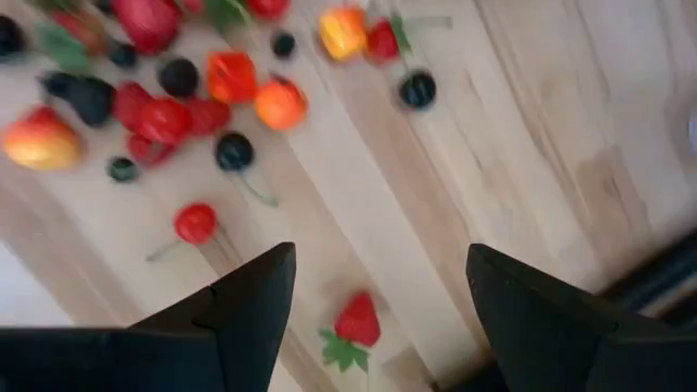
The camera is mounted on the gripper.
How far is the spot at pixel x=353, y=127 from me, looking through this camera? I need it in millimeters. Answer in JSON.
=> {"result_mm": 240}
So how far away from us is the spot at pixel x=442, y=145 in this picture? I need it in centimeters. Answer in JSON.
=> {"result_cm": 25.2}
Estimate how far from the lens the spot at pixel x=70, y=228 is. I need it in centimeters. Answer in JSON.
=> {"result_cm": 21.9}
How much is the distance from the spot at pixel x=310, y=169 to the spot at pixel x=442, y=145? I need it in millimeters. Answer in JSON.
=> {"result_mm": 94}
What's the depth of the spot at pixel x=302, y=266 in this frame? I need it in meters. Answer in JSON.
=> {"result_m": 0.247}
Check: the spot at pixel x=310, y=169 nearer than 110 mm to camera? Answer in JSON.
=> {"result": false}
